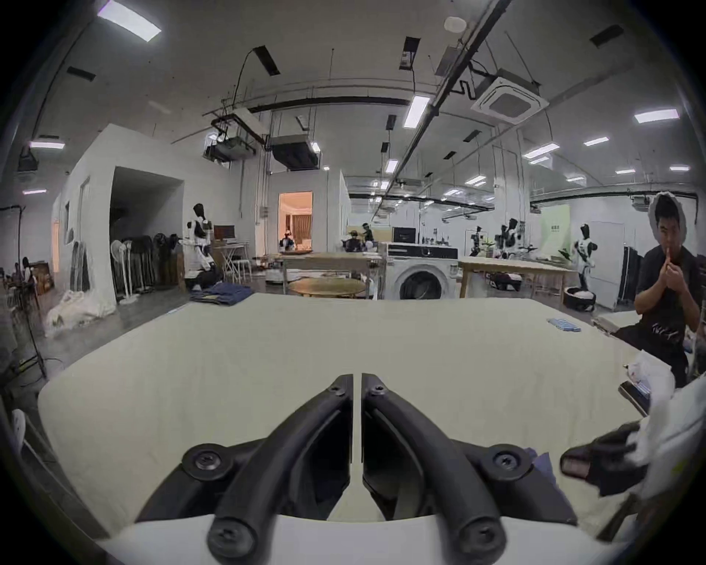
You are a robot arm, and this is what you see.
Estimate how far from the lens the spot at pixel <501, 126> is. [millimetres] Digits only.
4406
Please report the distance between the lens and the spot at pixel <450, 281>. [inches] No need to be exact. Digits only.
61
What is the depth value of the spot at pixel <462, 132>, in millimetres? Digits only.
5699
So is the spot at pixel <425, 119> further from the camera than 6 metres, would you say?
No.
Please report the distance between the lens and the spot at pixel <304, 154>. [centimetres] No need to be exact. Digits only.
476
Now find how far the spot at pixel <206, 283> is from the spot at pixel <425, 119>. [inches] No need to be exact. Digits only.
210
